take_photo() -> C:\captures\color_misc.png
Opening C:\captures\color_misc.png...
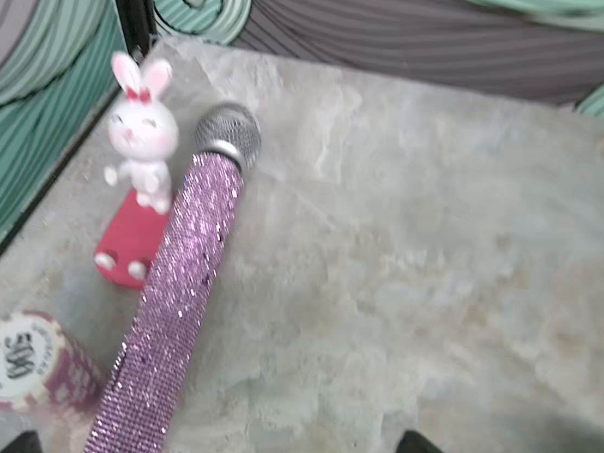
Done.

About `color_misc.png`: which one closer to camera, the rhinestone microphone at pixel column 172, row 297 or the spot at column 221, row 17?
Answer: rhinestone microphone at pixel column 172, row 297
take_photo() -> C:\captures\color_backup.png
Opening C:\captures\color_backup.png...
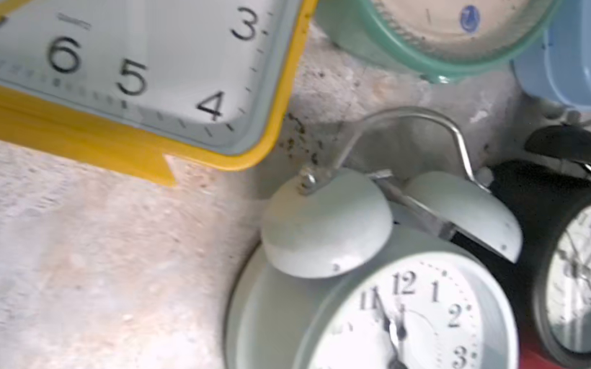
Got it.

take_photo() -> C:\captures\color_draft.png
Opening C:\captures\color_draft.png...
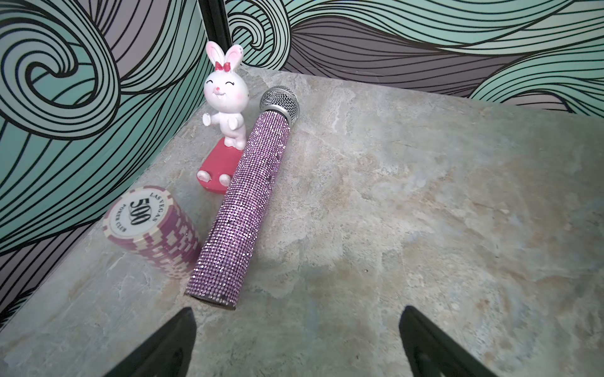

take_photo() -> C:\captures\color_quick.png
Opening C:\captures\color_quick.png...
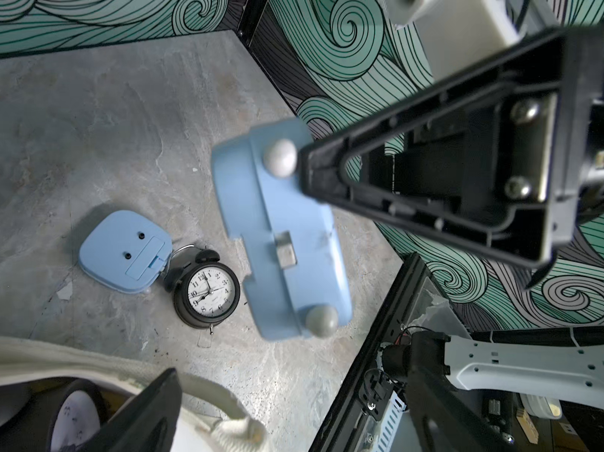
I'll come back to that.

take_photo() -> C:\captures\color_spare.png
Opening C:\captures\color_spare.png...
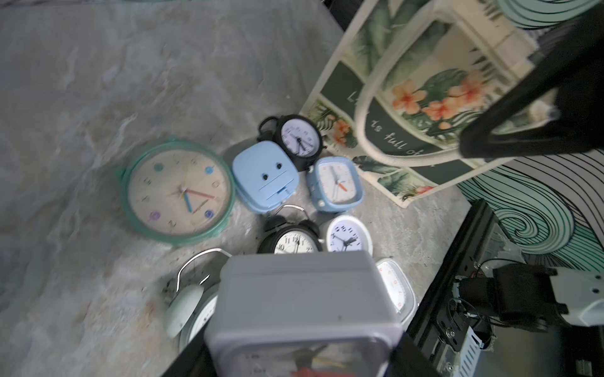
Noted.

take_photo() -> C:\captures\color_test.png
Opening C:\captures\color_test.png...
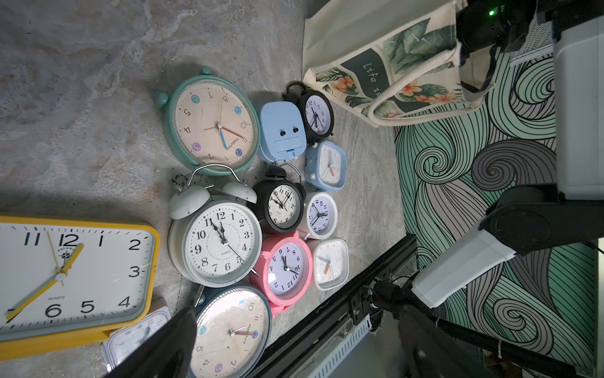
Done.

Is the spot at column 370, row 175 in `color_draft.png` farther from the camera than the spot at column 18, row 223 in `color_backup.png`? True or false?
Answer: true
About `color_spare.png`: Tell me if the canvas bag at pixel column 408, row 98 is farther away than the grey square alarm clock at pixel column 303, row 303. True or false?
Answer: true
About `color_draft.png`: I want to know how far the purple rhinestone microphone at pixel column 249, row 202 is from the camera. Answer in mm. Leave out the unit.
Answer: 181
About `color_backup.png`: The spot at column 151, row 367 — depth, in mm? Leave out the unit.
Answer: 206
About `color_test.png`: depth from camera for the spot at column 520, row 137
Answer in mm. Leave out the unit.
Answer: 543
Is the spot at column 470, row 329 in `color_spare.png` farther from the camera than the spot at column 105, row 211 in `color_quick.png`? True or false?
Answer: true
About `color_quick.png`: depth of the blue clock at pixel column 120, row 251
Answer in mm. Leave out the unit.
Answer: 318
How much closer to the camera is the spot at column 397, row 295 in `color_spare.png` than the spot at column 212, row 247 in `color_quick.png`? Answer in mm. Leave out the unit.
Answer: 84
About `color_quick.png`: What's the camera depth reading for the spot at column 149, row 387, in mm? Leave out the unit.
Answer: 77
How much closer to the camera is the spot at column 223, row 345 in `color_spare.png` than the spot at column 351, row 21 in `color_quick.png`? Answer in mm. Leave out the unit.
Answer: 485
